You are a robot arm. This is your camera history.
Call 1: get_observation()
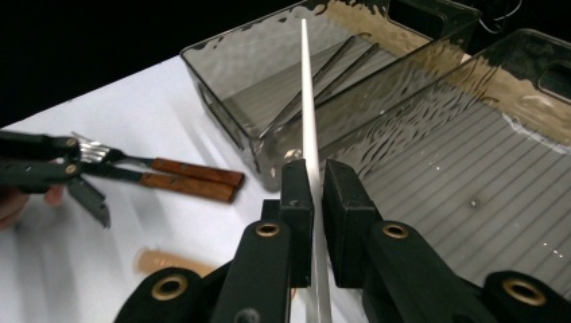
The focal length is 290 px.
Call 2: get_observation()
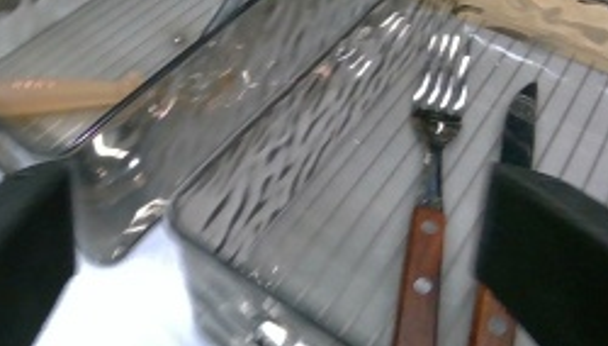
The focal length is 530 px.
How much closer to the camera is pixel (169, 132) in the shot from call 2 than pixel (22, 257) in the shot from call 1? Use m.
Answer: 0.057
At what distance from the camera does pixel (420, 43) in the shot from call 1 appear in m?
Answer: 0.350
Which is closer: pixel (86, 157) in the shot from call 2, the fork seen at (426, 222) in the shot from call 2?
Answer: pixel (86, 157) in the shot from call 2
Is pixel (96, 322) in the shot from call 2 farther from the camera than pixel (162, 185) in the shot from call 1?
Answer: No
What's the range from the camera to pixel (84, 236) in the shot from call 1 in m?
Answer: 0.261
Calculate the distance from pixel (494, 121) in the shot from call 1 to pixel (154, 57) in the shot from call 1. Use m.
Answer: 0.487
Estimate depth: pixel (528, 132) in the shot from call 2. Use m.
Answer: 0.271
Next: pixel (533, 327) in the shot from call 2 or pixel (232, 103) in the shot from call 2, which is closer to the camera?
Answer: pixel (533, 327) in the shot from call 2
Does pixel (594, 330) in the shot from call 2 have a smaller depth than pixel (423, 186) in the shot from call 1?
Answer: Yes
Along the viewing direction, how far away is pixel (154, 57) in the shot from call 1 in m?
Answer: 0.483
